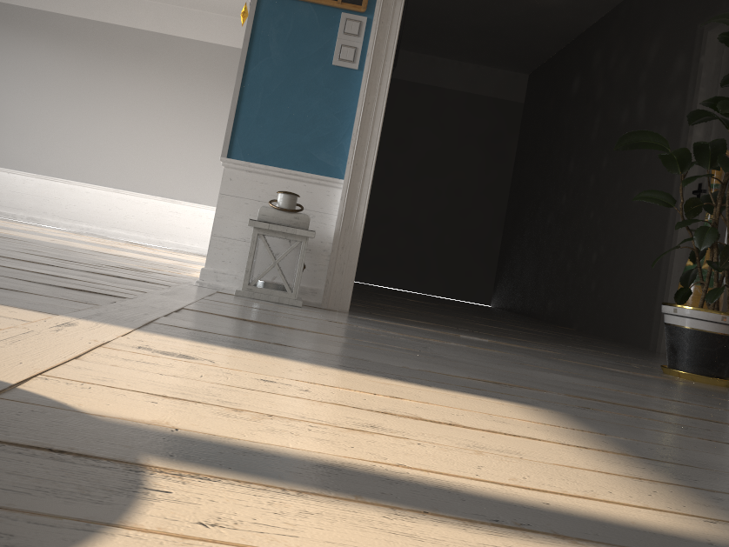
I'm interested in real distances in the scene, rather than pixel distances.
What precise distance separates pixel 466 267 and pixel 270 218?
6708 millimetres

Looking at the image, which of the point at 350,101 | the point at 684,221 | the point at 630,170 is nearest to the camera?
the point at 684,221

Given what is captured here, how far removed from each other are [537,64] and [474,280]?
9.09ft

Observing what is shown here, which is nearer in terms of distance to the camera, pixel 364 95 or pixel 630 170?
pixel 364 95

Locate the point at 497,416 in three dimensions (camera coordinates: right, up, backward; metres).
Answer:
(0.24, -0.25, -1.41)

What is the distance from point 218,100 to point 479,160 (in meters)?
3.38

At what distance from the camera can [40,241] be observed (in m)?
4.88

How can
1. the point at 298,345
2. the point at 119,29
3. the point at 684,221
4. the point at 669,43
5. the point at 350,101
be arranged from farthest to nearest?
the point at 119,29 → the point at 669,43 → the point at 350,101 → the point at 684,221 → the point at 298,345

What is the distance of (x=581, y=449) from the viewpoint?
1251 mm

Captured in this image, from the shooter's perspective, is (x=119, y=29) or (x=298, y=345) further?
(x=119, y=29)

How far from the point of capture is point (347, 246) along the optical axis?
357 cm

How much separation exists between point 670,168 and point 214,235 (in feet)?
6.70

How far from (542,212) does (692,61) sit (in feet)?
9.93

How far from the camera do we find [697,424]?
182cm

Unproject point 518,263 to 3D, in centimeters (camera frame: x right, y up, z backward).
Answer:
(175, 12, -885)

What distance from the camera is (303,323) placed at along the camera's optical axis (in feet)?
8.38

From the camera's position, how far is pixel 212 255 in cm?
355

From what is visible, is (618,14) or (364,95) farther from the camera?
(618,14)

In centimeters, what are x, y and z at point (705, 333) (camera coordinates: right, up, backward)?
(137, -24, -318)

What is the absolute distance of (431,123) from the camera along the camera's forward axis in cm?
966

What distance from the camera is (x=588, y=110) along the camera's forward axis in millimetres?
7314

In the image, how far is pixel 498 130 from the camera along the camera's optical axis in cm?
974

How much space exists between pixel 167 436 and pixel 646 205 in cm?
545
